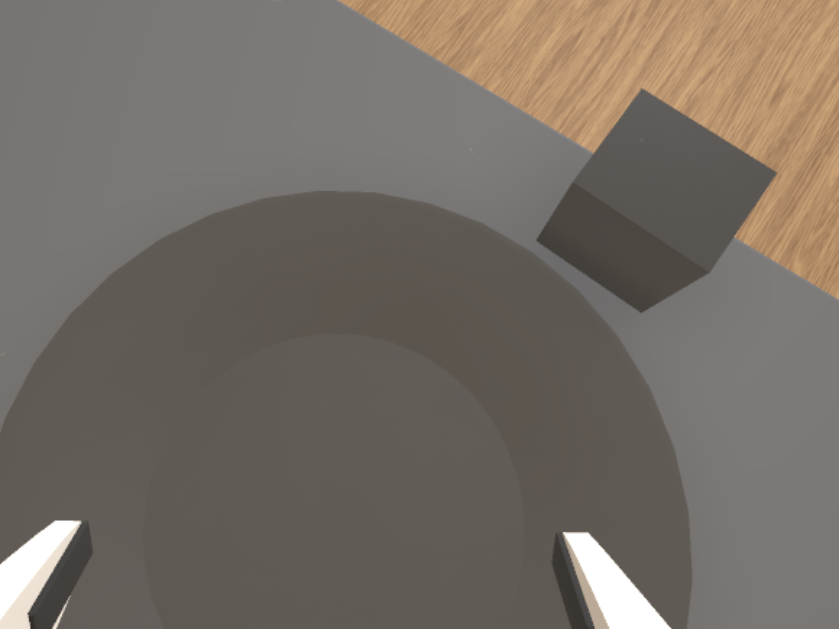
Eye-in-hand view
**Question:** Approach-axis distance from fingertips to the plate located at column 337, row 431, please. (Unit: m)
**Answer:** approximately 0.096m

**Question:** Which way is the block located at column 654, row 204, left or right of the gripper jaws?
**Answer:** right

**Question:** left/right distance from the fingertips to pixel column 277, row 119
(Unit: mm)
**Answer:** 30mm to the left

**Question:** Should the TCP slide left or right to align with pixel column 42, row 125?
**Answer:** left

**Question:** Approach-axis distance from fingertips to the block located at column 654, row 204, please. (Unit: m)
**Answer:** approximately 0.084m

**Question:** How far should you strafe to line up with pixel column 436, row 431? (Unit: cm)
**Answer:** 3.0cm to the right

